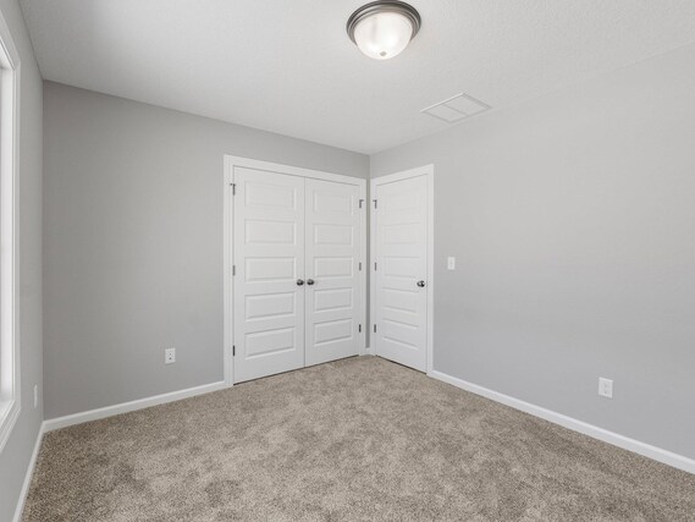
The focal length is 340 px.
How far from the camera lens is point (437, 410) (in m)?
2.76

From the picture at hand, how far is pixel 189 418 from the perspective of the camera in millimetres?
2580

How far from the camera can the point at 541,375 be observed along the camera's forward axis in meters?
2.69

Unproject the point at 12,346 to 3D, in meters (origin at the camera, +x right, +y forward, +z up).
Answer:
(-1.49, 1.51, -0.38)

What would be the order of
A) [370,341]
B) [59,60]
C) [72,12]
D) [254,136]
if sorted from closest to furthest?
[72,12] → [59,60] → [254,136] → [370,341]

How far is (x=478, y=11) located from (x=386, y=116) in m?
1.35

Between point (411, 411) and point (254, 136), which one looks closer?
point (411, 411)

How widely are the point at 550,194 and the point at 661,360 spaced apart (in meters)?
1.27

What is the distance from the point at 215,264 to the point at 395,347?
215 centimetres

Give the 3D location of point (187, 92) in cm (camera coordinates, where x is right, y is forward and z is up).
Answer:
(-121, 258, 128)

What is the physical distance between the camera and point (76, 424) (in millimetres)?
2451

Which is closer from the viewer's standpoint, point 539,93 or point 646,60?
point 646,60

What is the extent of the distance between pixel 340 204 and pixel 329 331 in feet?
4.78

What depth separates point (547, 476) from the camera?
1951mm

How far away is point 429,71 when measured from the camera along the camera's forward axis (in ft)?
7.59

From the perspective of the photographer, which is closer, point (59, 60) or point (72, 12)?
point (72, 12)

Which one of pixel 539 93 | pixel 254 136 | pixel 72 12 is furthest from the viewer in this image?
pixel 254 136

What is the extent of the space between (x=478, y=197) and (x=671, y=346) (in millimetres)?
1675

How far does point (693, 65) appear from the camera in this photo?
2.02 m

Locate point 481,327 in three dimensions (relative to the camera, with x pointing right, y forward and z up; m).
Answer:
(1.20, 3.09, -0.59)

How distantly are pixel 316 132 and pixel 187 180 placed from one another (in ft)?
4.37

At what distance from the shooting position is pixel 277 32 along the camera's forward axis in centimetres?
192

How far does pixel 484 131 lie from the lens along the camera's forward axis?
3.05m
